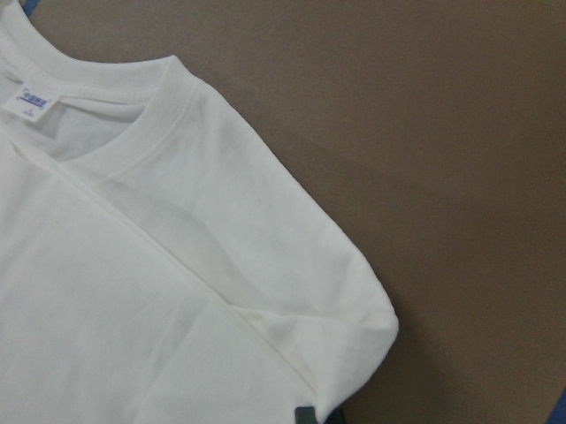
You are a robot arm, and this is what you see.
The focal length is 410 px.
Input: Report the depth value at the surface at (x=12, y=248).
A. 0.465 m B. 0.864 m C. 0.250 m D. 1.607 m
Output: C.
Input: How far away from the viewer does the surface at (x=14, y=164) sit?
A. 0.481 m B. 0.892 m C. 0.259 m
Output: C.
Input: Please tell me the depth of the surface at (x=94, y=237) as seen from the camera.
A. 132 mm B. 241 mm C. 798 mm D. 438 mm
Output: B.
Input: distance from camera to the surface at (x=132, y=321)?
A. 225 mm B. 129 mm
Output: A.
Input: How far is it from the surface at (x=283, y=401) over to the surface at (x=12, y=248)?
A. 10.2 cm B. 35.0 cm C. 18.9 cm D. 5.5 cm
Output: C.
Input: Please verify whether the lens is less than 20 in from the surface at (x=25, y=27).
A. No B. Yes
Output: B.
